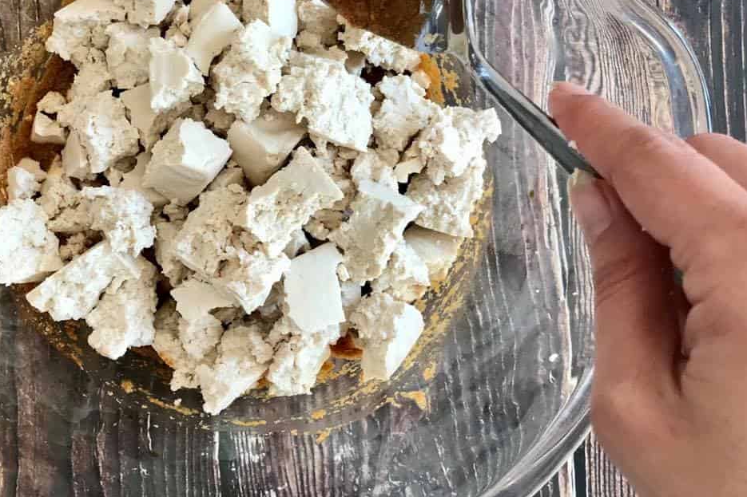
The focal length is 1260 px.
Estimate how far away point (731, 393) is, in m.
0.260
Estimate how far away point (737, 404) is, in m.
0.259
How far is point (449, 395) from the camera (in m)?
0.364
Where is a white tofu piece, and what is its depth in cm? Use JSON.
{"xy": [81, 282], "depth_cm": 34.9}
